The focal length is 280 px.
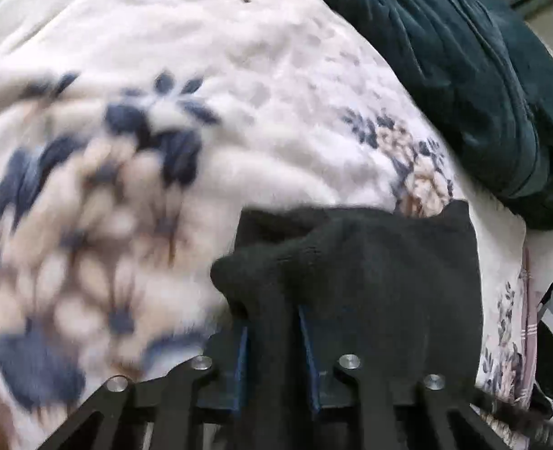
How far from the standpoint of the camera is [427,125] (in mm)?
299

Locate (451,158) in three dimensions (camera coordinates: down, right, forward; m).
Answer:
(-0.091, 0.237, 0.313)

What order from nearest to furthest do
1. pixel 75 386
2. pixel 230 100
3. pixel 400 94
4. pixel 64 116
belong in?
pixel 75 386 < pixel 64 116 < pixel 230 100 < pixel 400 94

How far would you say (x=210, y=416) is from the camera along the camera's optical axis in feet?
0.206

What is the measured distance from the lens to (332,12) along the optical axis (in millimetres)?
271

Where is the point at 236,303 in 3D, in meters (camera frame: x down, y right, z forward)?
(0.035, -0.018, 0.119)

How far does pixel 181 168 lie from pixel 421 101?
31.7 centimetres

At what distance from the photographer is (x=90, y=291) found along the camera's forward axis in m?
0.098

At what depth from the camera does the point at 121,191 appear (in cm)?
11.6

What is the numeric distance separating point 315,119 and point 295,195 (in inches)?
3.10

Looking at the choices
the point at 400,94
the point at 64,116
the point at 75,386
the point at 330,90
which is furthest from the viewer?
the point at 400,94

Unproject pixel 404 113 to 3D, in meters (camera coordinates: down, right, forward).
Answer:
(-0.129, 0.146, 0.275)

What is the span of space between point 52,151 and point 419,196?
28.3 cm

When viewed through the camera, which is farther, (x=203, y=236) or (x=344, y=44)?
(x=344, y=44)

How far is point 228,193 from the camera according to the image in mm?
143

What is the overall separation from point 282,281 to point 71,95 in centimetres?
15.2

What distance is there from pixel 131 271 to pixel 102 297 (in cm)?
1.9

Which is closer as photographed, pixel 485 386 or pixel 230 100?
pixel 230 100

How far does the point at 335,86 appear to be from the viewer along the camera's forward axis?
0.235 metres

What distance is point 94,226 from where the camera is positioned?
10.6cm

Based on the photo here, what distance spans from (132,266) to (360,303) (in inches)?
4.38

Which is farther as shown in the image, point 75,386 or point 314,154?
point 314,154

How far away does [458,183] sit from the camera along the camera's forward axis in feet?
0.994
